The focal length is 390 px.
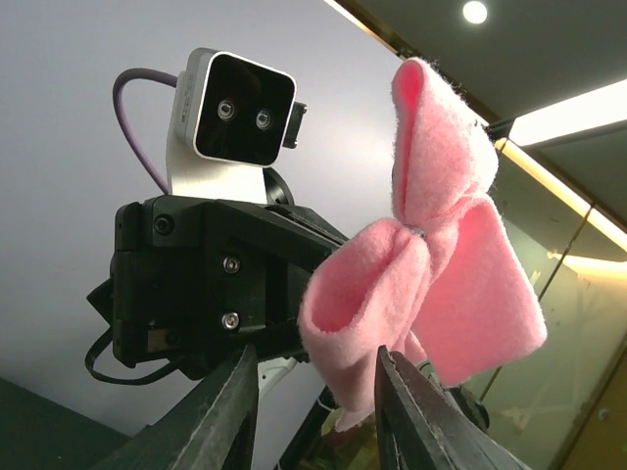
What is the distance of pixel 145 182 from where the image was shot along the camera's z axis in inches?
29.06

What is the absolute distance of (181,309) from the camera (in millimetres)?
152

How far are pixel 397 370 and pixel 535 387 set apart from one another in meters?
3.523

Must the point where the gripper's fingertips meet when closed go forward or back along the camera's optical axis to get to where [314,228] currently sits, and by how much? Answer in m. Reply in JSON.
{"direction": "forward", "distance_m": 0.045}

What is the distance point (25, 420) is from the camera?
0.603m

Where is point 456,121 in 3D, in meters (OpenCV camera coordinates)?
(0.036, -0.030, 0.098)

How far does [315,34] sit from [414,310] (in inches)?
31.25

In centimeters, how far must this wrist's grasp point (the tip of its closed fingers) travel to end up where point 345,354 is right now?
1.0

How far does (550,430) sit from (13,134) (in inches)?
147.67

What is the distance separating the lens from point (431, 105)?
0.316 feet

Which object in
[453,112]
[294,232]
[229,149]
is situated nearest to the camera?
[453,112]

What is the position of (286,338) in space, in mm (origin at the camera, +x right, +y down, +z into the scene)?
(-9, 34, 128)

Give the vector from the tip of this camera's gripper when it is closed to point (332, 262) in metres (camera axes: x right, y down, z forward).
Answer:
(0.004, -0.026, 0.006)

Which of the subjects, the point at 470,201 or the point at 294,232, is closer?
the point at 470,201

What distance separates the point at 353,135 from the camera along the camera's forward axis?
2.630ft

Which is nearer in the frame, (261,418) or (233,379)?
(233,379)

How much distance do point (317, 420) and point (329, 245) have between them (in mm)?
795

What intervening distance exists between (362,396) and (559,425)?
378.0 centimetres

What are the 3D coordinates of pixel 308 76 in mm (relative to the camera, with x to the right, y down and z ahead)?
(-14, -326, 777)

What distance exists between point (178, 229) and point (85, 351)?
29.19 inches

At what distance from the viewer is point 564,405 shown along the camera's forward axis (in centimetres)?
300.9

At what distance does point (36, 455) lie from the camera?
558mm

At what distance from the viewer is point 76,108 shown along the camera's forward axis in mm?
705

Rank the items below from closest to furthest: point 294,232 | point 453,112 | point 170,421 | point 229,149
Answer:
point 170,421
point 453,112
point 294,232
point 229,149

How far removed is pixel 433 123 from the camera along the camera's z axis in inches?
3.83

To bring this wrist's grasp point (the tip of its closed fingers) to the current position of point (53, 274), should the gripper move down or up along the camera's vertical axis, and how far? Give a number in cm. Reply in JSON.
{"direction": "down", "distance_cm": 3.7}

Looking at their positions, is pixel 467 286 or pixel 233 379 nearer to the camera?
pixel 233 379
